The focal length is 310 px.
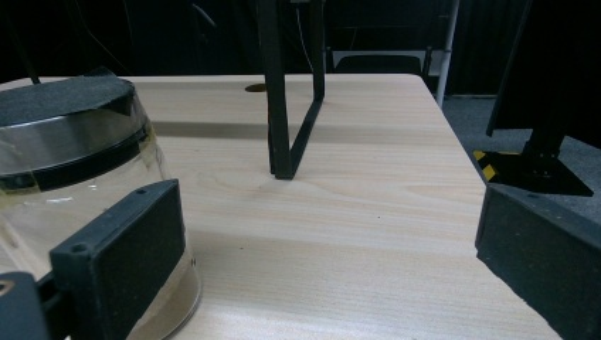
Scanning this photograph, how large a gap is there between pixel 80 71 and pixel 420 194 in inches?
71.43

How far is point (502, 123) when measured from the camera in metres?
1.11

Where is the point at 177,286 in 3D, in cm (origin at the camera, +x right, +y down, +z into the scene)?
(-5.4, 5.2, 13.5)

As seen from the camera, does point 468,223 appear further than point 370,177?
No

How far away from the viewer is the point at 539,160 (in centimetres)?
121.1

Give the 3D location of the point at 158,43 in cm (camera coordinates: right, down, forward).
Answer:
(-77.0, -68.8, 166.4)

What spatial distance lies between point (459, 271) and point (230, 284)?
0.398 feet

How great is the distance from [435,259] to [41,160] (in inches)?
6.97

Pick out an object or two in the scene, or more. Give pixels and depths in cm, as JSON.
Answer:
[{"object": "black-lidded jar", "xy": [63, 157], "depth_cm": 8.7}]

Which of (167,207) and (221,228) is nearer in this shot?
(167,207)

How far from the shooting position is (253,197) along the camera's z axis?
0.23 m

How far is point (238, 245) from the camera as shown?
18.7 centimetres

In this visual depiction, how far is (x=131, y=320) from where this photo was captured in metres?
0.06

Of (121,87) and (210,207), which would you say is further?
(210,207)

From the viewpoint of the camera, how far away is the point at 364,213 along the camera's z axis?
20.7 centimetres

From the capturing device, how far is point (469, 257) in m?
0.17

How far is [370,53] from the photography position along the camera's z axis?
5.938 ft

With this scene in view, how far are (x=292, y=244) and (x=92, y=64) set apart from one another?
1739mm
